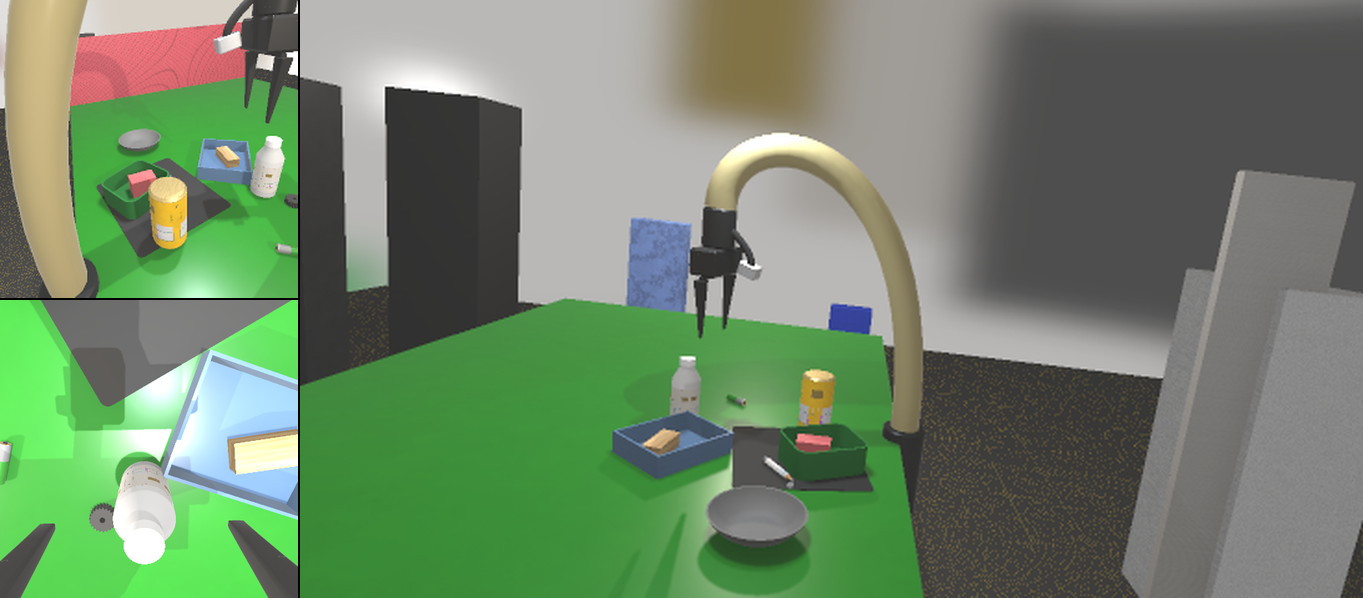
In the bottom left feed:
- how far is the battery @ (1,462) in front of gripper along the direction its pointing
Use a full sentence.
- The approach depth from the fingertips to the battery @ (1,462) is about 7 in.
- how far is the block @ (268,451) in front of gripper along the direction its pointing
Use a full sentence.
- The approach depth from the fingertips to the block @ (268,451) is about 6 in.
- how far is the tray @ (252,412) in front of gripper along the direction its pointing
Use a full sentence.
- The approach depth from the fingertips to the tray @ (252,412) is about 8 in.
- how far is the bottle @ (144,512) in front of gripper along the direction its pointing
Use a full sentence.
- The approach depth from the fingertips to the bottle @ (144,512) is about 3 in.
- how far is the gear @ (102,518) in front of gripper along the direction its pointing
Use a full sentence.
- The approach depth from the fingertips to the gear @ (102,518) is about 8 in.
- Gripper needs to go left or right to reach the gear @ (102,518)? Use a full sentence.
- Relative to the gripper, the gear @ (102,518) is on the left.
